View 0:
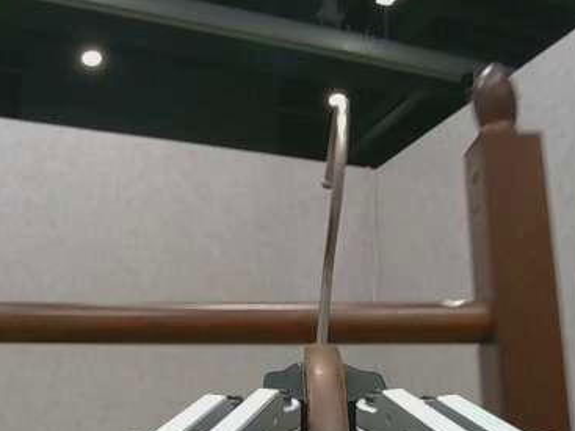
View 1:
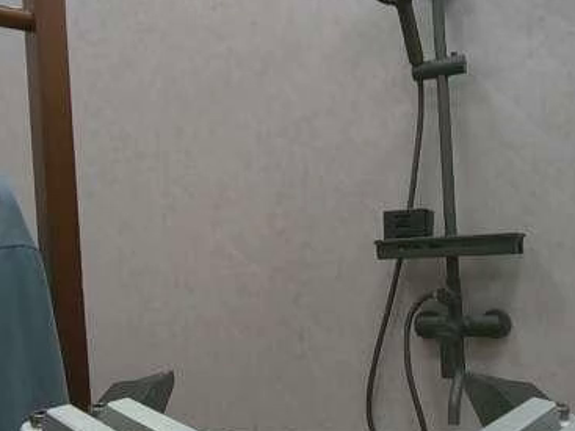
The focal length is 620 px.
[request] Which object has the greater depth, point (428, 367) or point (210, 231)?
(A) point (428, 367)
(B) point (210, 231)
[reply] (B)
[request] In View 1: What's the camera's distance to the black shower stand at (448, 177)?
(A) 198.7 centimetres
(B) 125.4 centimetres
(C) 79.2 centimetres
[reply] (B)
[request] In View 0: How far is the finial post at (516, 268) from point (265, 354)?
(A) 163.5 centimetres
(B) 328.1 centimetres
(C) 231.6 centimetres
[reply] (A)
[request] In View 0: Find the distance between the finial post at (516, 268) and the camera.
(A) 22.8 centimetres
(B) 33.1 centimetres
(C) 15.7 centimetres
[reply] (B)
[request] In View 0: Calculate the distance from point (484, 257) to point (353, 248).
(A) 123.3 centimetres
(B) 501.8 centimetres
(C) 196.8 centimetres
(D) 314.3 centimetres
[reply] (C)
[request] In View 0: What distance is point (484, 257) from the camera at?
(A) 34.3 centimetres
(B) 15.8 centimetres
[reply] (A)
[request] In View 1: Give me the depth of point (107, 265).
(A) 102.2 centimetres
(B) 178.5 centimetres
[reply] (B)
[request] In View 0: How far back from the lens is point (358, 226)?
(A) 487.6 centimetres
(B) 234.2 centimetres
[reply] (B)
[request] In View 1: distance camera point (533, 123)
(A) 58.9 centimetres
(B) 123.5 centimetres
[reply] (B)
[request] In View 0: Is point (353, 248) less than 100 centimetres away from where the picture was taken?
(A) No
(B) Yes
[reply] (A)
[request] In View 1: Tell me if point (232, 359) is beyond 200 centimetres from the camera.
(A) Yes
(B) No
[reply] (B)
